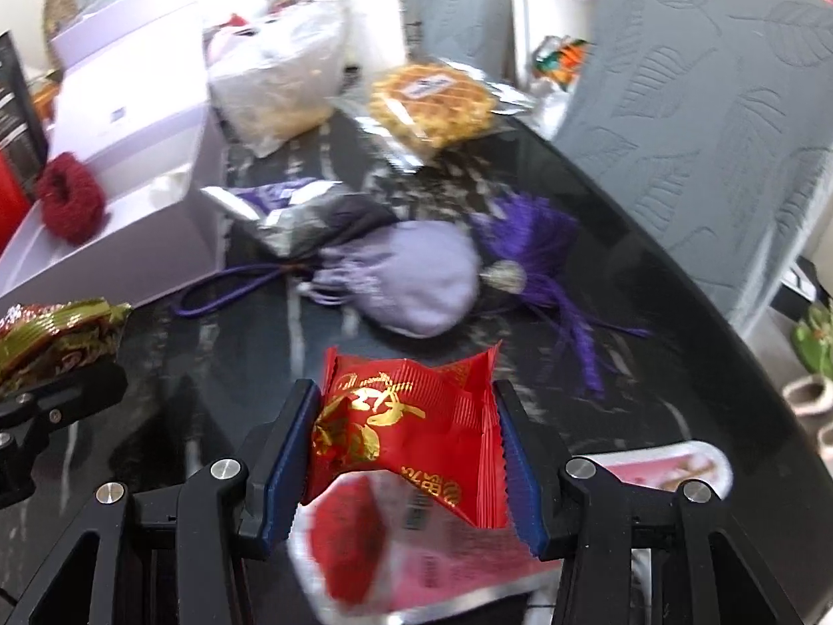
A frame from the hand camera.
Ignoring the half of the frame that the dark red fuzzy scrunchie is in, which half remains to look at, left or right?
a: right b: left
a
If the dark red fuzzy scrunchie were nudged slightly to the right in the image, would the gap between it and the lilac drawstring pouch in the photo shrink?
a: yes b: no
a
If you cut the photo vertically between the lilac drawstring pouch and the purple tassel, would the purple tassel be on the left-hand piece?
a: no b: yes
a
Using a camera frame where z increases straight out from the lens, is the z value of the dark red fuzzy scrunchie larger than that of the lilac drawstring pouch?
a: yes b: no
a
